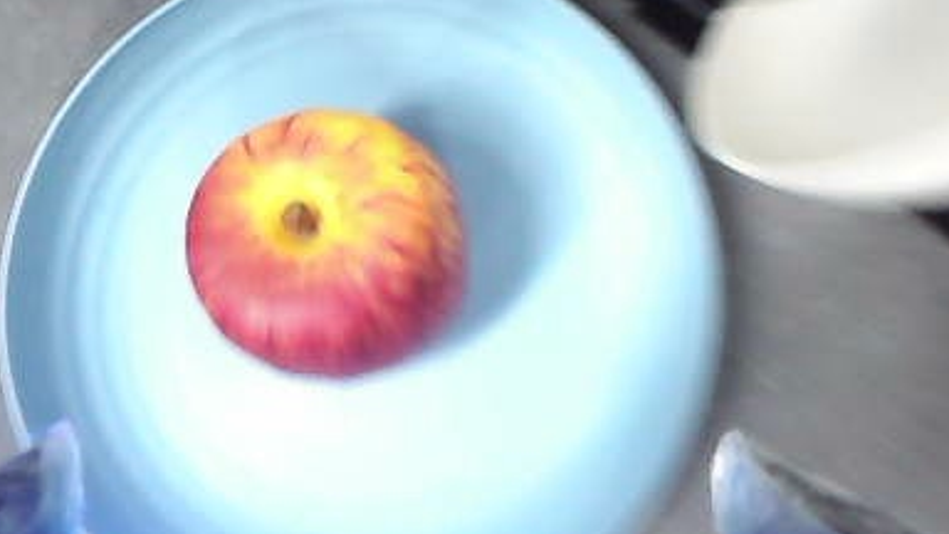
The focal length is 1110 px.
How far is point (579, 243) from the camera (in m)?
0.313
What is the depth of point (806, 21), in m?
0.256
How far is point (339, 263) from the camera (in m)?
0.255
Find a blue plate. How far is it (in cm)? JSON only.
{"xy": [391, 520], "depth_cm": 31.1}
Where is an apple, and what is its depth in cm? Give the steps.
Position in the image: (324, 236)
Edge pixels: (186, 242), (463, 242)
Span in pixels = 463 - 186 = 277 px
Actual span ~ 6.7 cm
Depth = focal length * actual span / span in pixels = 1110 * 6.7 / 277 = 26.8 cm
